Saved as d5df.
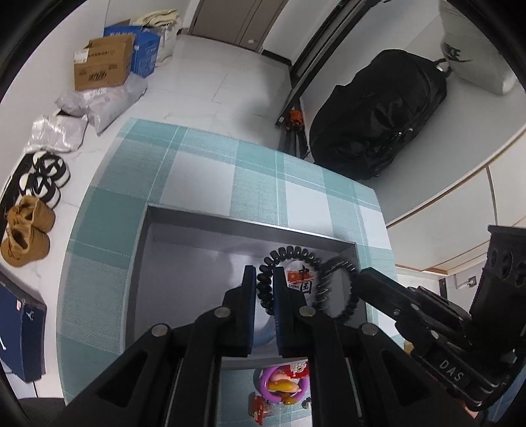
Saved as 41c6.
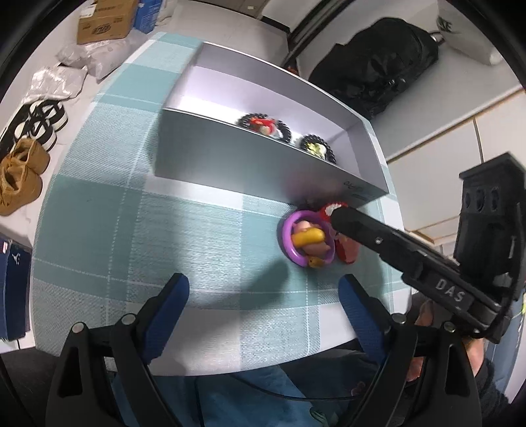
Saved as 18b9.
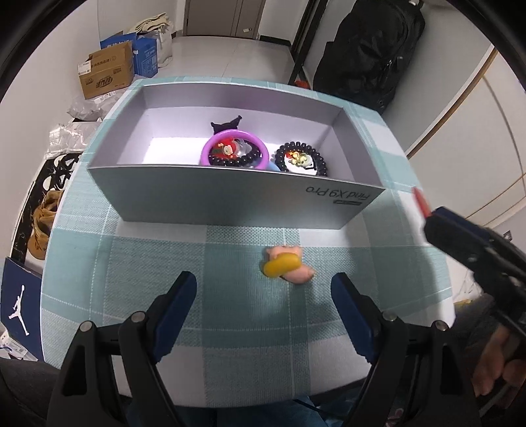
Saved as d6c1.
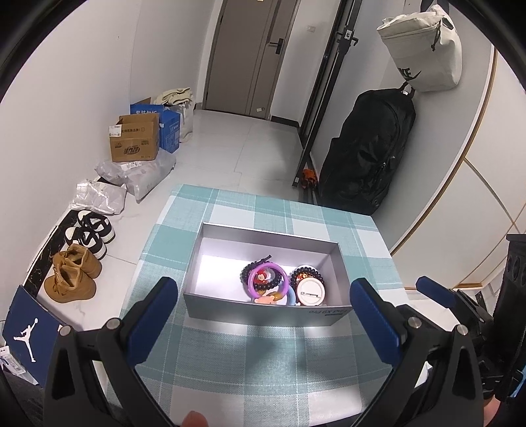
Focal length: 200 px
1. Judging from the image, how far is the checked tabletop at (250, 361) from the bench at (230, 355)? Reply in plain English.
Around 23 millimeters, point to point.
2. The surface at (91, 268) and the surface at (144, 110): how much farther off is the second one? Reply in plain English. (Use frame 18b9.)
Close to 26 millimeters.
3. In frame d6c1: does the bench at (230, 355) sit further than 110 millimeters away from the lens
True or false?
true
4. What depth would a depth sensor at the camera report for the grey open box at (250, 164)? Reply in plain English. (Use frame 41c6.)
Looks like 119 millimeters.
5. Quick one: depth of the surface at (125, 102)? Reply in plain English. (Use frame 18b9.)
About 187 millimeters from the camera.
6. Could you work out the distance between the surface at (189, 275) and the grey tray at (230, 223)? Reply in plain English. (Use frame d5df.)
Close to 65 millimeters.
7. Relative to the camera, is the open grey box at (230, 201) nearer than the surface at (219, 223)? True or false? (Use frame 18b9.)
true
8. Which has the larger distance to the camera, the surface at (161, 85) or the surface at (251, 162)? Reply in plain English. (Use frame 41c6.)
The surface at (161, 85), I'd say.
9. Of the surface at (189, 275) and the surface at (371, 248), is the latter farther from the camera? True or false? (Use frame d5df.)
true
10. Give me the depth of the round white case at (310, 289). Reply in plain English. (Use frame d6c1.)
253 millimeters, roughly.
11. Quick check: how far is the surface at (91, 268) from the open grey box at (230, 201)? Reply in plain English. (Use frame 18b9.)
Around 119 millimeters.
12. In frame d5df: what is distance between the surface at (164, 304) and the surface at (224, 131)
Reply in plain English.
roughly 895 millimeters
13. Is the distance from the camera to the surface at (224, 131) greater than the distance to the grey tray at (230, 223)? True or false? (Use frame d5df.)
true
